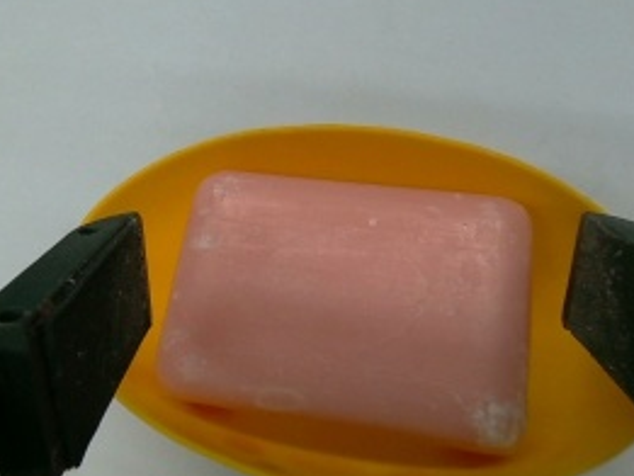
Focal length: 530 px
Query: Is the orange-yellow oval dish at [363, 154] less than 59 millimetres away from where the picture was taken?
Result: No
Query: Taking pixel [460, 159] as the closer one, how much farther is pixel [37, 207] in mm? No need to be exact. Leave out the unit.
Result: 74
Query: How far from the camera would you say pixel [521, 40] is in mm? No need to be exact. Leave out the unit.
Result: 186
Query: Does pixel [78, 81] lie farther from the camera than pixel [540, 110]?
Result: Yes
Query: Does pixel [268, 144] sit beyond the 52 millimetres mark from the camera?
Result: Yes
